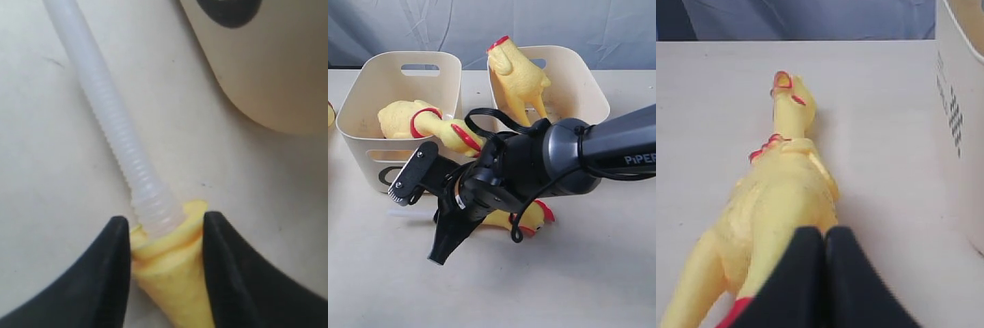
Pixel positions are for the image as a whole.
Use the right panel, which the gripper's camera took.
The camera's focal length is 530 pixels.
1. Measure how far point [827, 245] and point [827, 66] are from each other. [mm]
535
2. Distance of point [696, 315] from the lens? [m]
0.297
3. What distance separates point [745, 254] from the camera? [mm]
305
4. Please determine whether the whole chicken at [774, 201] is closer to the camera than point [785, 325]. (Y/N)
N
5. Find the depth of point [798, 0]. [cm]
83.4
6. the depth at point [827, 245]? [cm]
10.6
